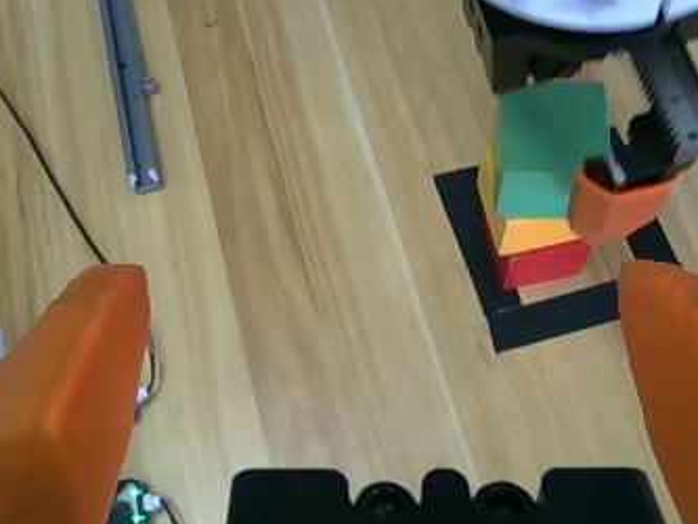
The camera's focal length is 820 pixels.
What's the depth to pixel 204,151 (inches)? 17.9 inches.
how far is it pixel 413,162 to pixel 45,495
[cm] 36.3 centimeters.
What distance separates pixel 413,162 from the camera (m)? 0.443 meters.
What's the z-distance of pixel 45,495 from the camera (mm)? 97 millimeters.
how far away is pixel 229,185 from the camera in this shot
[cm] 44.7 centimeters.
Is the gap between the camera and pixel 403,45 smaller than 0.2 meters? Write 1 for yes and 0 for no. 0
